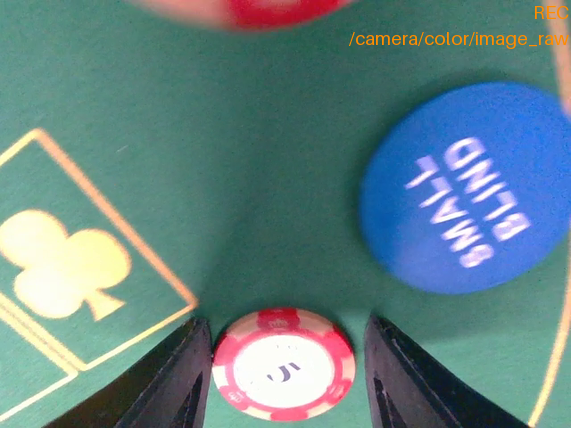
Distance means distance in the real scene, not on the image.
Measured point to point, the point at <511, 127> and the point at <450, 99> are 1.4 centimeters apart.
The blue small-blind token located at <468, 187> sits 7.4 centimeters from the camera.
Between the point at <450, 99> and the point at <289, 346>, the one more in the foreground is the point at <450, 99>.
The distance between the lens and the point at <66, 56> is 6.8 centimeters.
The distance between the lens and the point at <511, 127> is 7.0 centimeters.
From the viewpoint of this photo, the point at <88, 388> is 10.3 centimeters away.
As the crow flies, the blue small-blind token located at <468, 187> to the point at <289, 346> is 5.8 centimeters.
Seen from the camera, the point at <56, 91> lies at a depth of 7.1 centimeters.
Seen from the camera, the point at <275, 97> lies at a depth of 7.1 centimeters.
